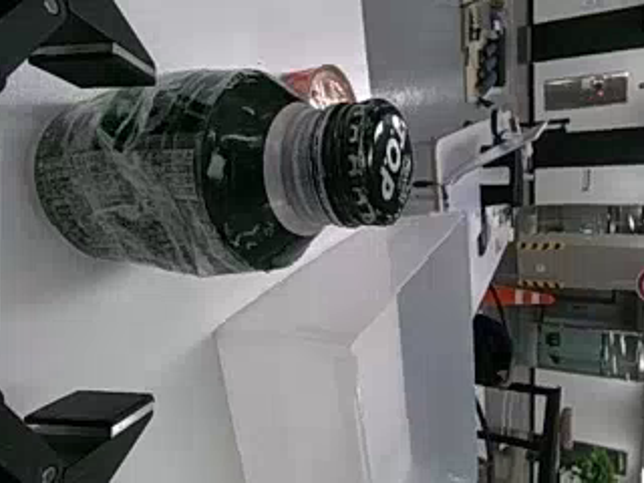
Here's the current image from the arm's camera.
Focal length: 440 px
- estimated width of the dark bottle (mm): 64
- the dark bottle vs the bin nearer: dark bottle
